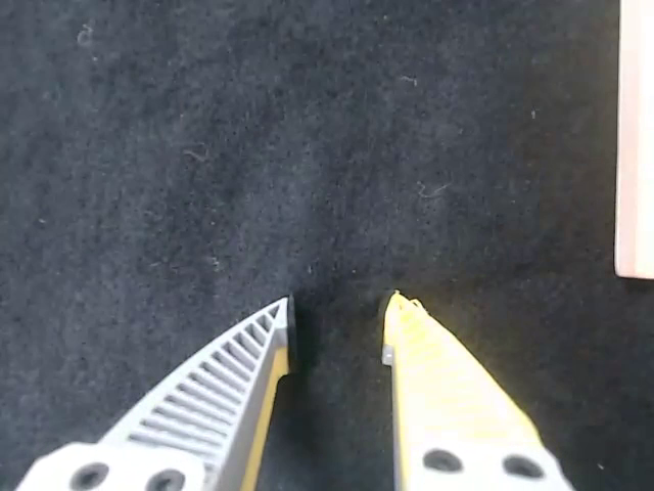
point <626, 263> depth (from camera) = 12 centimeters
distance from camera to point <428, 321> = 11 centimeters
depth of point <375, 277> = 12 centimeters
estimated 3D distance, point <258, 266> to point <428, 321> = 5 centimeters
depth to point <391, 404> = 12 centimeters
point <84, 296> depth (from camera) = 13 centimeters
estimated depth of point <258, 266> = 13 centimeters
